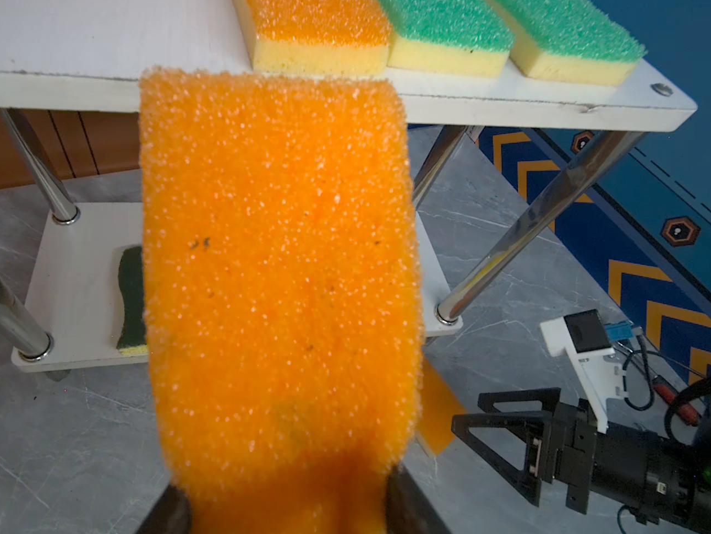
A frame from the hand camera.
[request] Tell which is farther away: the surface at column 18, row 197 or the surface at column 703, row 211.
[reply] The surface at column 703, row 211
[request] Measure how far the surface at column 140, row 438 and the surface at column 64, row 281 are from each other. A rough figure will do.
[reply] Roughly 0.18m
[request] Which is more close to camera, the surface at column 64, row 281 or the surface at column 460, row 480?
[reply] The surface at column 64, row 281
[request] What depth would a depth sensor at the camera report for the surface at column 71, row 170? A rough figure will do.
[reply] Roughly 0.51m
[request] Given the surface at column 335, row 119 and the surface at column 140, row 438, return the one closer to the camera.
[reply] The surface at column 335, row 119
